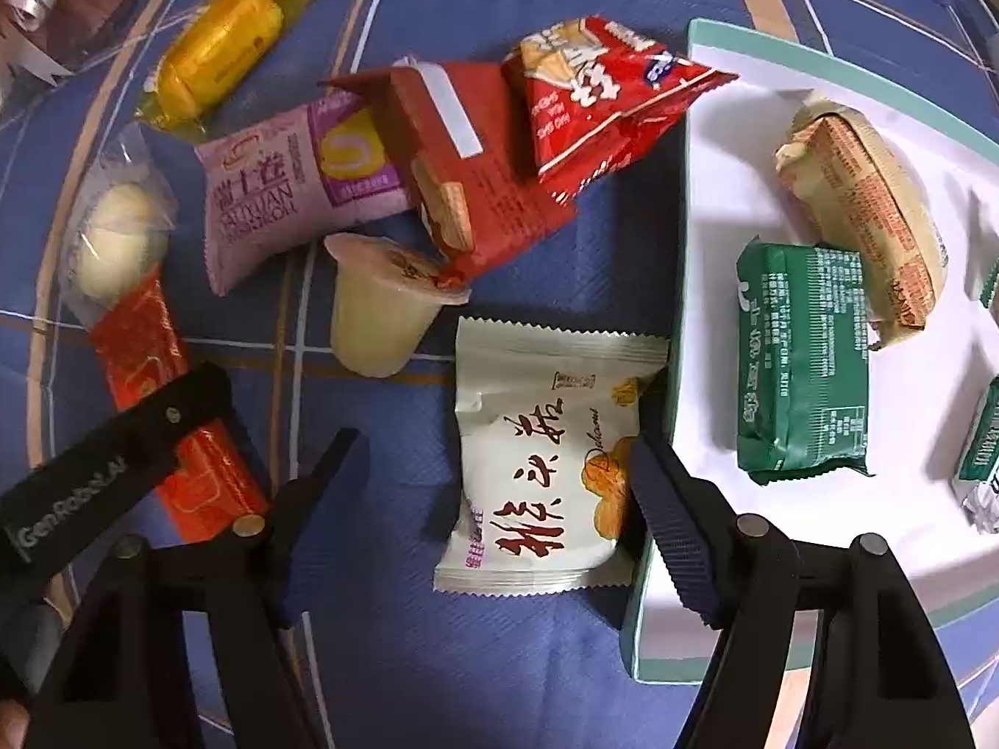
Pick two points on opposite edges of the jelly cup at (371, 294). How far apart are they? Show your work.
Real span ≈ 3.8 cm
Edge pixels: (330, 337), (414, 250)
Span in the image = √((414 − 330)² + (337 − 250)²) = 121 px
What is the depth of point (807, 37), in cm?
16.0
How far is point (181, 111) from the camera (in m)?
0.16
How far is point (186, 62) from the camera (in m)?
0.15
